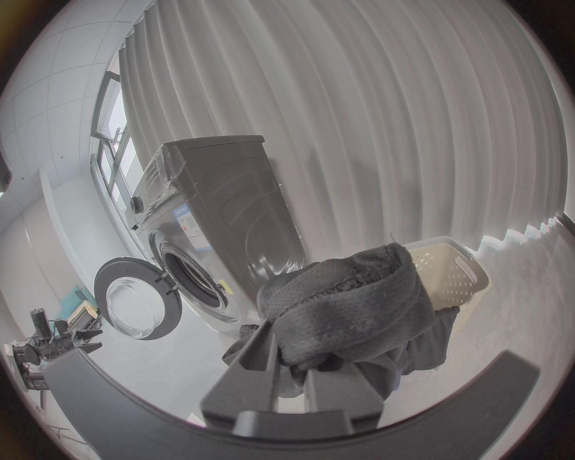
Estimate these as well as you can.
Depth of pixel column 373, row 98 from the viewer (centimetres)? In camera coordinates, pixel column 373, row 98 has a depth of 45.4 centimeters.
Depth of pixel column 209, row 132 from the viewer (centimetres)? In camera coordinates, pixel column 209, row 132 has a depth of 74.1 centimeters.
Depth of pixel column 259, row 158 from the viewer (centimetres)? In camera coordinates, pixel column 259, row 158 has a depth of 51.5 centimeters.
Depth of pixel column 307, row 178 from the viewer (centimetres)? In camera coordinates, pixel column 307, row 178 has a depth of 78.3 centimeters.
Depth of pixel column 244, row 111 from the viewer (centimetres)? In camera coordinates, pixel column 244, row 111 has a depth of 63.2 centimeters.
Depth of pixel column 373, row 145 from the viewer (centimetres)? In camera coordinates, pixel column 373, row 145 has a depth of 53.5 centimeters.
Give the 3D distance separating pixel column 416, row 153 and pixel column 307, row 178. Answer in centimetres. The distance separating pixel column 416, row 153 and pixel column 307, row 178 is roughly 52.4 centimeters.
